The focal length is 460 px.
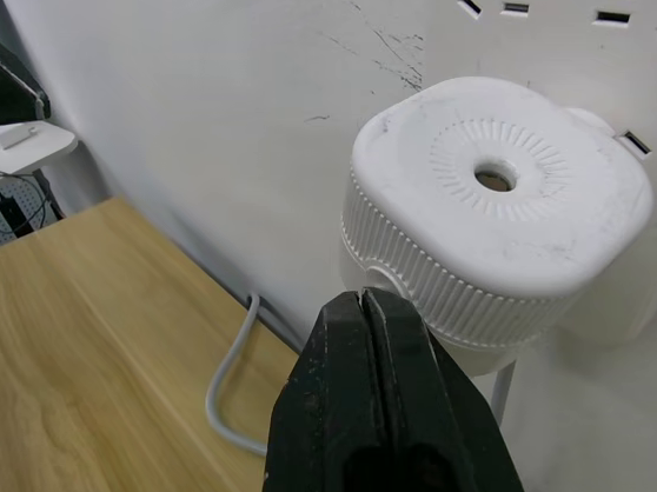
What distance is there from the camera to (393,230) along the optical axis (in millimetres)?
93

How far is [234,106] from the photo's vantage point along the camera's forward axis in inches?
11.81

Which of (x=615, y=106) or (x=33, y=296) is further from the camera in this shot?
(x=33, y=296)

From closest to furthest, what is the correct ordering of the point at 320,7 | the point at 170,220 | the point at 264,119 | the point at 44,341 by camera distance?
the point at 320,7 → the point at 264,119 → the point at 44,341 → the point at 170,220

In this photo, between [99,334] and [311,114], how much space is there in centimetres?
25.9

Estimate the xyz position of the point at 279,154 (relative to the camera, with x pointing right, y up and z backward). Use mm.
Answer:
(-30, 57, -288)

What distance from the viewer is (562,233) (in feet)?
0.284

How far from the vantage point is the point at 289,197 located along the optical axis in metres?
0.307

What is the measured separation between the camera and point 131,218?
0.487m

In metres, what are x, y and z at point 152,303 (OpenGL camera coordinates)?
(-0.153, -0.050, -0.394)

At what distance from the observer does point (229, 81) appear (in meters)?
0.291

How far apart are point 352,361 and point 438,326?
0.028 metres

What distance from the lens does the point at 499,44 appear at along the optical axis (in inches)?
5.10

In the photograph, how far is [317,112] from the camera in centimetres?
24.1

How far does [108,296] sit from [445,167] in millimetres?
380

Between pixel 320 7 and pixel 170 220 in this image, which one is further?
pixel 170 220

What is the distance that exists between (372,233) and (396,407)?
44 mm

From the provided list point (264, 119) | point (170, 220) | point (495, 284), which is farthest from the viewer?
point (170, 220)

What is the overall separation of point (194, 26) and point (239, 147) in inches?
3.21

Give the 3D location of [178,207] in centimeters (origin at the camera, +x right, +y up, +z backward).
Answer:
(-16.0, 4.1, -48.8)

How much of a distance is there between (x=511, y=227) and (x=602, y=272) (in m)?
0.018

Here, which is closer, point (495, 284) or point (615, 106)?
point (495, 284)

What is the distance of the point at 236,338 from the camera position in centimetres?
36.1
